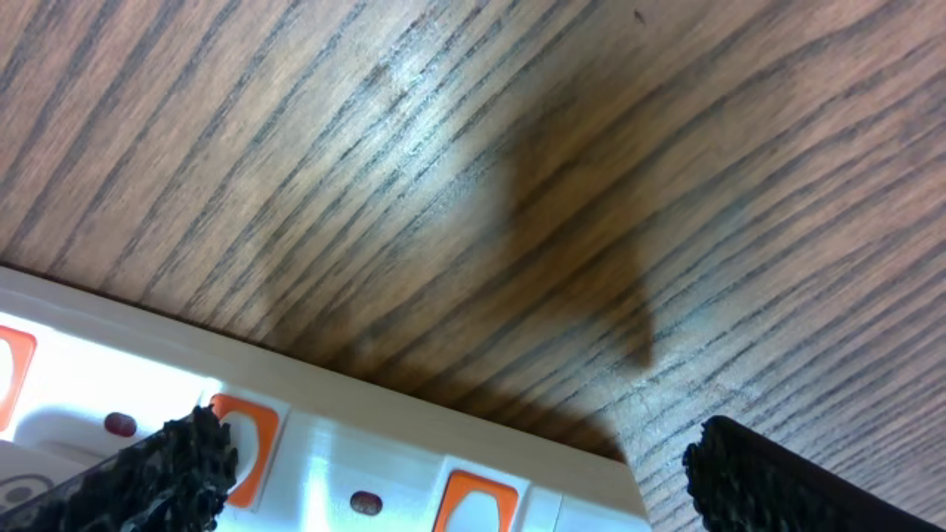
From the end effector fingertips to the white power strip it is 22 mm.
